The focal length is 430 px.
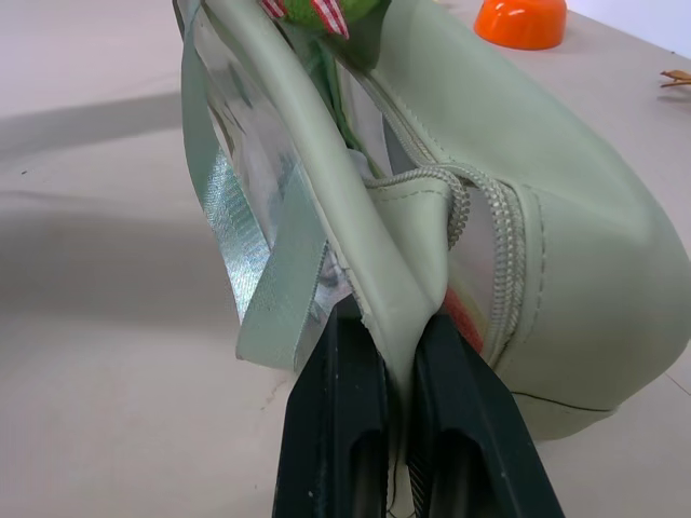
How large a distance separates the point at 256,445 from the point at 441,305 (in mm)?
144

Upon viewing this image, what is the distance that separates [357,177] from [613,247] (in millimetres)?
54

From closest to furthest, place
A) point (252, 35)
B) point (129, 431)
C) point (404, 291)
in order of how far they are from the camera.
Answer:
point (404, 291) → point (252, 35) → point (129, 431)

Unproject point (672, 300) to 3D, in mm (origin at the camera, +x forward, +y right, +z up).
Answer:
(91, 71, -9)

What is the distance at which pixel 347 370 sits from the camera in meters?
0.064

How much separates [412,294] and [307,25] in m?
0.081

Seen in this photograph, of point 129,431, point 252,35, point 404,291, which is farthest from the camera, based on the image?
point 129,431

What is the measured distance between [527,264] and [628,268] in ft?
0.077

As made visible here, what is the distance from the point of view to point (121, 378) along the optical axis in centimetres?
20.8

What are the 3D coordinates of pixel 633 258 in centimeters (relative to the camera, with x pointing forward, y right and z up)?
(8.6, 6.0, 0.0)

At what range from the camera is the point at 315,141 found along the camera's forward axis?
0.081 m

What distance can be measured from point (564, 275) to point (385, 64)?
3.00 inches

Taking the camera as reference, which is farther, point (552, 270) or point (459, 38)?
point (459, 38)

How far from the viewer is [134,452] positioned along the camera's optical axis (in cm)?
18.6

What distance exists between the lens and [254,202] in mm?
179

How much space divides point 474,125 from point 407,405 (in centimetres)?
7.4

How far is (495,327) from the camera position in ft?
0.286

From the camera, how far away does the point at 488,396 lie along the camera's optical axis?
2.49 inches

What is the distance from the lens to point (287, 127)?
0.088 meters

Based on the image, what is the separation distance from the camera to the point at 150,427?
7.59 inches

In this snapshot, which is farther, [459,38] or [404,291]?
[459,38]

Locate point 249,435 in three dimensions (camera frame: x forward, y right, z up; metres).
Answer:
(0.192, -0.041, -0.080)

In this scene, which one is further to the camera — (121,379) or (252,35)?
(121,379)
